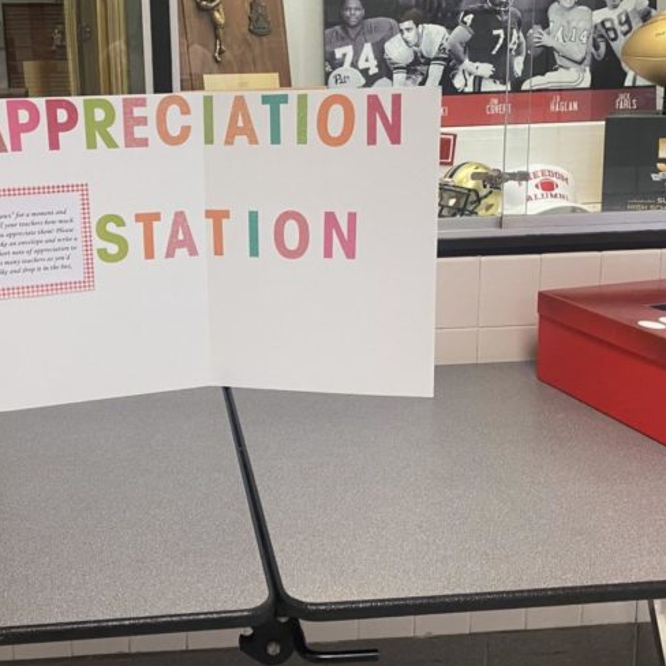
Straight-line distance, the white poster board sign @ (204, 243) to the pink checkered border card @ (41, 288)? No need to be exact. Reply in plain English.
The white poster board sign @ (204, 243) and the pink checkered border card @ (41, 288) sit about 0.3 m from each other.
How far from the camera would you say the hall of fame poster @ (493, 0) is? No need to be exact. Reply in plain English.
The distance between the camera and the hall of fame poster @ (493, 0) comes out to 2.3 m.
